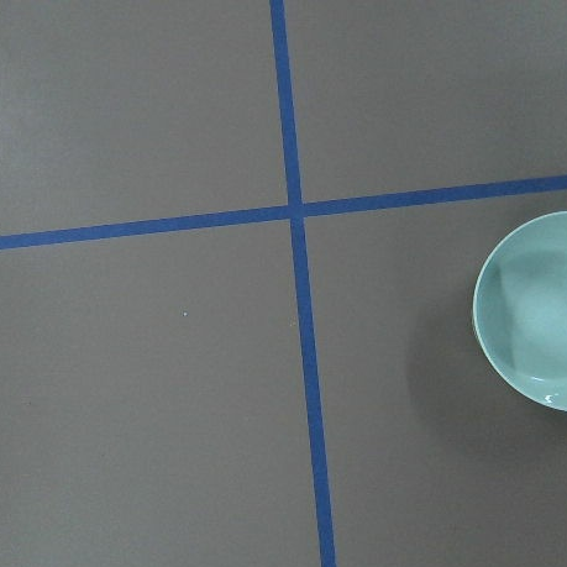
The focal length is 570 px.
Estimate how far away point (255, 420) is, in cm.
40.8
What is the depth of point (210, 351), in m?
0.417
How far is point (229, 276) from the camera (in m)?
0.419
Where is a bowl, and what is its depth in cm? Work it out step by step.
Position in the image: (547, 297)
Edge pixels: (547, 215), (547, 405)
Span in pixels = 405 - 215 = 190 px
True span: about 12.3 cm
Distance from the camera = focal length * true span / span in pixels = 570 * 12.3 / 190 = 36.9 cm
